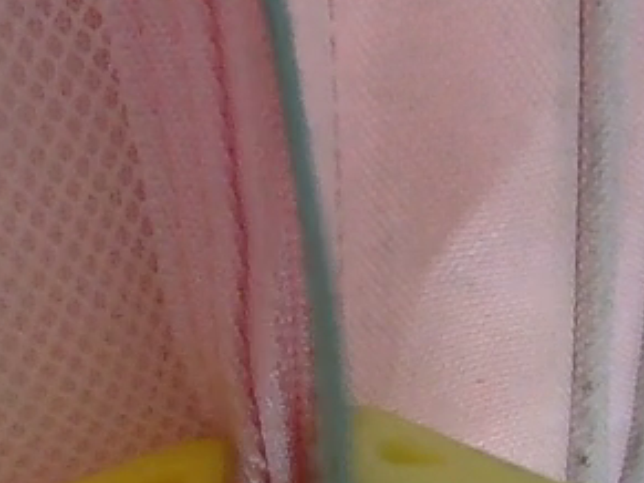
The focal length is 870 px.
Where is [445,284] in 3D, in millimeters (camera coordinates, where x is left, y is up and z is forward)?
(-16, -5, 119)

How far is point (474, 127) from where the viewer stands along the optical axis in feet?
0.383

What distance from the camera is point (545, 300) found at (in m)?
0.128

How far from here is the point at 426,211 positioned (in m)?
0.116

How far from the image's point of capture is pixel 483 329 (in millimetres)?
124

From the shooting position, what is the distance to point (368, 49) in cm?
11.1

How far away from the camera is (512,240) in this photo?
122 millimetres

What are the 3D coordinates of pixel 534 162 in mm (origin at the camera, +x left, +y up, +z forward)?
(-29, 11, 120)

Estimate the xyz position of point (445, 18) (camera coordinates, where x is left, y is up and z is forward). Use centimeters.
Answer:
(-1.6, 2.9, 11.4)

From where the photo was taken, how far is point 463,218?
4.65 inches

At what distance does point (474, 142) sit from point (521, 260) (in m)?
0.018

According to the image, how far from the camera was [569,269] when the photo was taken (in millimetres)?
128

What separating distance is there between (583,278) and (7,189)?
0.083 meters

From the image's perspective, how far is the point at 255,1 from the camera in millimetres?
77

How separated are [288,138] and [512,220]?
0.052 meters
